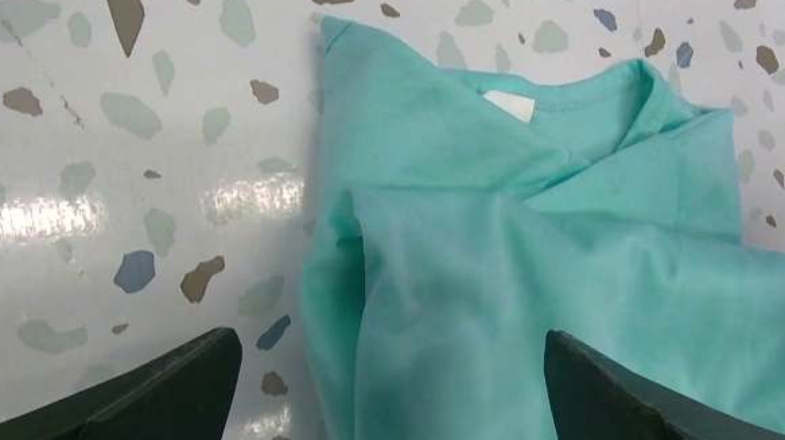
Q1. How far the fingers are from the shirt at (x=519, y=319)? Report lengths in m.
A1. The fingertips are 0.074 meters from the shirt at (x=519, y=319).

